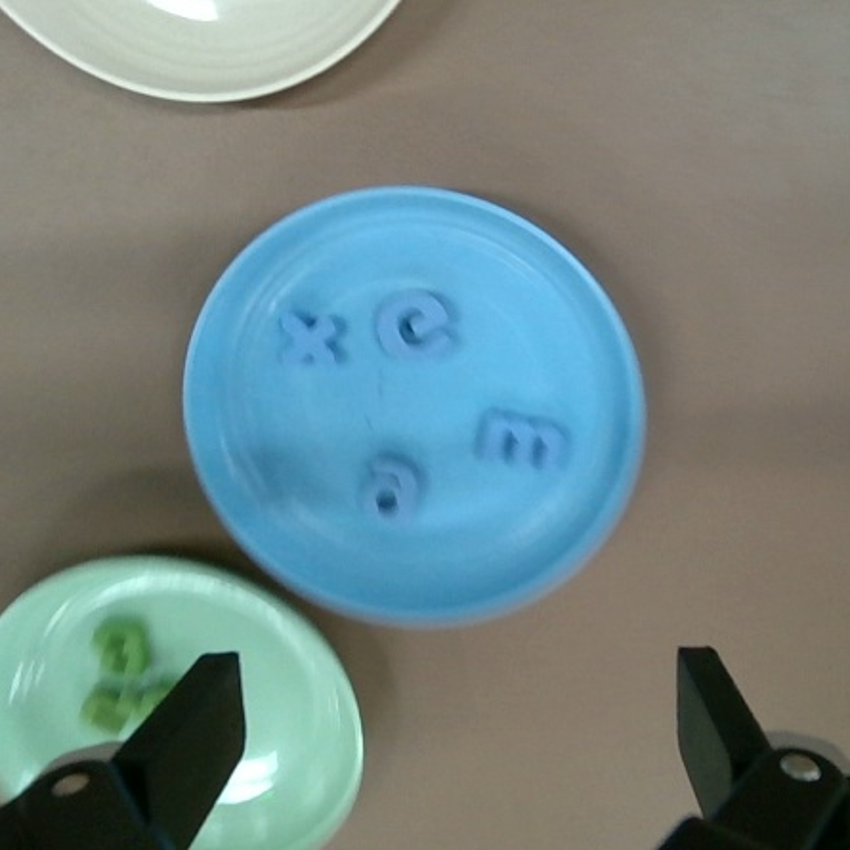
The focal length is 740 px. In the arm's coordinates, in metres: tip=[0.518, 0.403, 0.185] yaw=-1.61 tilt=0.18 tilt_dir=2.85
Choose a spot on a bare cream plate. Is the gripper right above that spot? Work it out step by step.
Bare cream plate: at (201, 12)
Where the gripper would land: (498, 408)
Offset right in the image ≈ -0.118 m
Offset up in the image ≈ 0.169 m
Image right, in the arm's axes = (cos(yaw), sin(yaw)) = (cos(-1.61), sin(-1.61)) = (-0.039, -0.999)
Image up, in the arm's axes = (-sin(yaw), cos(yaw)) = (0.999, -0.039)
Move = offset right × image right + offset up × image up = -0.118 × (-0.039, -0.999) + 0.169 × (0.999, -0.039) = (0.173, 0.111) m
New position = tip + move = (0.518, 0.403) + (0.173, 0.111) = (0.691, 0.514) m
Distance to move = √(0.173² + 0.111²) = 0.206 m
Lined up (within 0.02 m)? 0.206 ≥ 0.02, so no
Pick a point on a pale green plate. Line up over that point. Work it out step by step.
Pale green plate: at (276, 700)
Where the gripper would land: (498, 408)
Offset right in the image ≈ -0.119 m
Offset up in the image ≈ -0.159 m
Image right, in the arm's axes = (cos(yaw), sin(yaw)) = (cos(-1.61), sin(-1.61)) = (-0.039, -0.999)
Image up, in the arm's axes = (-sin(yaw), cos(yaw)) = (0.999, -0.039)
Move = offset right × image right + offset up × image up = -0.119 × (-0.039, -0.999) + (-0.159) × (0.999, -0.039) = (-0.154, 0.125) m
New position = tip + move = (0.518, 0.403) + (-0.154, 0.125) = (0.364, 0.528) m
Distance to move = √((-0.154)² + 0.125²) = 0.198 m
Lined up before moving (within 0.02 m)? 0.198 ≥ 0.02, so no
